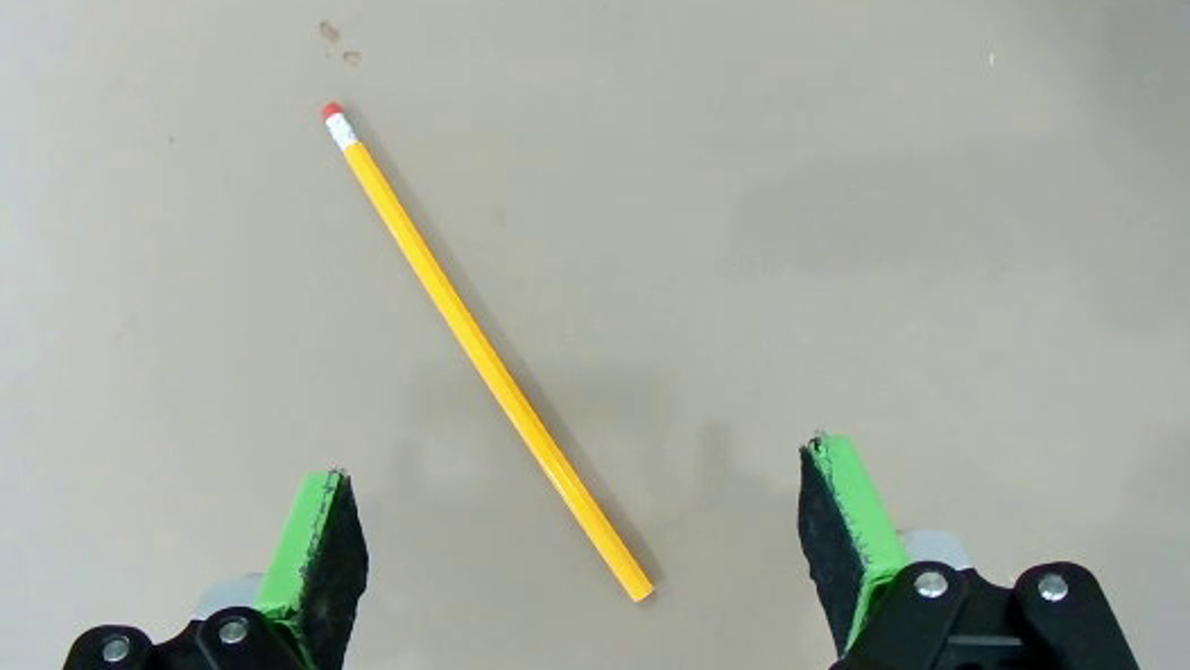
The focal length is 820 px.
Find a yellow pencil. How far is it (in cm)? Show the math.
Pixel: (464, 329)
Edges: (324, 110), (644, 599)
Span in the image = sqrt((644 - 324)^2 + (599 - 110)^2) = 584 px
Real span ≈ 18.5 cm
Distance from the camera = focal length * real span / span in the image = 820 * 18.5 / 584 = 26.0 cm
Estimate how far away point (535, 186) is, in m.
0.25
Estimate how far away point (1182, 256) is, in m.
0.22
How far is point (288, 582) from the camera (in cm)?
11.1
